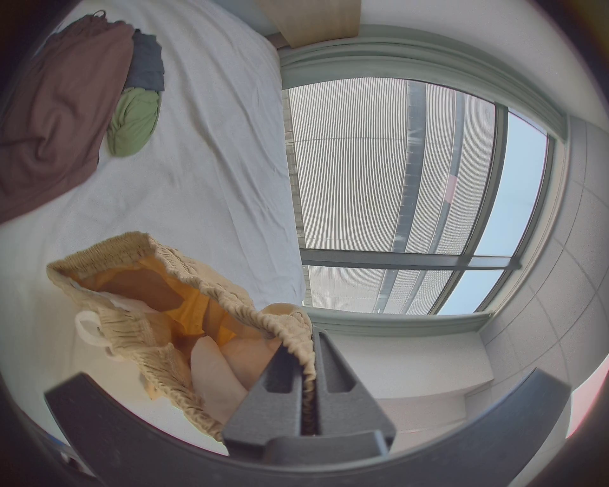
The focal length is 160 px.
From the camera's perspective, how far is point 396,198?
3.753 feet

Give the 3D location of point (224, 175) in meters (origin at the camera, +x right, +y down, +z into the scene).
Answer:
(-0.246, -0.212, 0.454)

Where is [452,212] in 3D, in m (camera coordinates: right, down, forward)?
(1.244, -0.263, 1.078)

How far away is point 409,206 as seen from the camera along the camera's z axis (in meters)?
1.153

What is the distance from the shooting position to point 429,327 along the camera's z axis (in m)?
1.611

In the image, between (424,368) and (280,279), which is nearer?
(280,279)

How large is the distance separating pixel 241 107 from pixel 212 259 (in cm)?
54.3

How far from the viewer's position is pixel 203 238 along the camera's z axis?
0.401m

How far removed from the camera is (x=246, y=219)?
23.68 inches

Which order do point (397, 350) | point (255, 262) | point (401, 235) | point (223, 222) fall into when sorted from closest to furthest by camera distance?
point (223, 222), point (255, 262), point (401, 235), point (397, 350)

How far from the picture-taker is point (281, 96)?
0.769m

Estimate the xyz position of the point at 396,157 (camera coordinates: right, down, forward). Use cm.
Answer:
(64.6, -60.9, 97.9)

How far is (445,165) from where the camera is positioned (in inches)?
35.78

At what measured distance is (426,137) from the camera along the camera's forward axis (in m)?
0.846

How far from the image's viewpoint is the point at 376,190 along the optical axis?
1.142m

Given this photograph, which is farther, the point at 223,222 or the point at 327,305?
the point at 327,305

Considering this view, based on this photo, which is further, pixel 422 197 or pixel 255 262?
pixel 422 197

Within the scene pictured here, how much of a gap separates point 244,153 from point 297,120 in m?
0.685

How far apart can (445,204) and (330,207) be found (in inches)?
37.85

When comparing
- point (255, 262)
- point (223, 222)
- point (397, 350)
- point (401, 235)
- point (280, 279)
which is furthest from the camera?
point (397, 350)

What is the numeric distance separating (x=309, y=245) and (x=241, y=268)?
1.022m

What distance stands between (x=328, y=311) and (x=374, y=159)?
1613 mm

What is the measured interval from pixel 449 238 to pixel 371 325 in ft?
4.120
